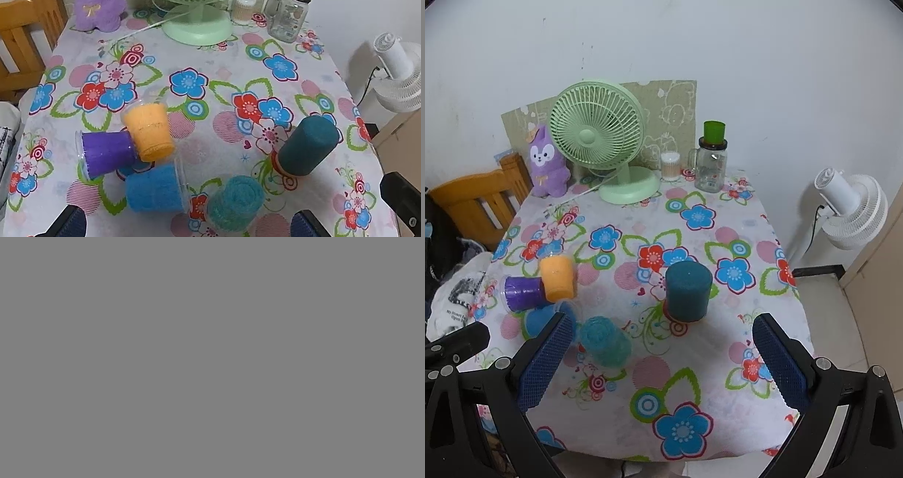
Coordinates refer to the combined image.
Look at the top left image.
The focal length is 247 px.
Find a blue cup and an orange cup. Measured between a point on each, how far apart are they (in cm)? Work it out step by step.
Blue cup: pixel (154, 189), depth: about 29.9 cm
Orange cup: pixel (149, 131), depth: about 34.8 cm
Gap across the image: about 7.4 cm
Depth gap = 34.8 - 29.9 = 4.9 cm
Straight-line distance = sqrt(gap across the image^2 + depth gap^2) = sqrt(7.4^2 + 4.9^2) = 8.9 cm
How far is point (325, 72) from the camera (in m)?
0.521
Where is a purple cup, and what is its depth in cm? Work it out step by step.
Location: (108, 154)
Opposite edges: (105, 131), (113, 171)
Size in pixels = sqrt((113 - 105)^2 + (171 - 131)^2) = 41 px
Real size: about 5.7 cm
Distance from the camera = focal length * real size / size in pixels = 247 * 5.7 / 41 = 34.3 cm
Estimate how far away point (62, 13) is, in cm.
55.1
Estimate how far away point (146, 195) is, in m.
0.301
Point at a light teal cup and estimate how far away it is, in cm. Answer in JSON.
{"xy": [237, 204], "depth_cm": 27.5}
